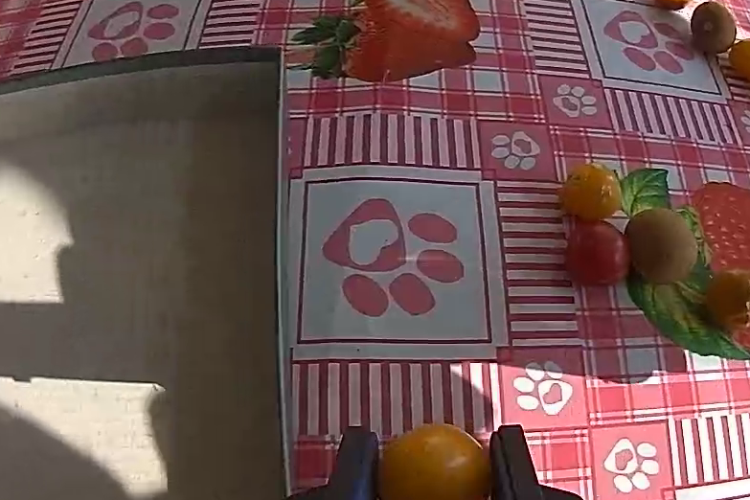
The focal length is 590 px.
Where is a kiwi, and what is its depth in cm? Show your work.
Position in the image: (665, 253)
Endpoints: (654, 207), (670, 282)
Apparent size = sqrt((670 - 654)^2 + (282 - 207)^2) = 77 px
True size: about 2.7 cm
Depth = focal length * true size / apparent size = 590 * 2.7 / 77 = 20.7 cm
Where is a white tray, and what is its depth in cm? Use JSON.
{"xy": [36, 396], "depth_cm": 16.8}
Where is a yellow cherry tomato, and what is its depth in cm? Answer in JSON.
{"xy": [436, 468], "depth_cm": 11.1}
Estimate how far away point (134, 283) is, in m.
0.188
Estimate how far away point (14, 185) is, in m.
0.196
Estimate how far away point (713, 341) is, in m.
0.205
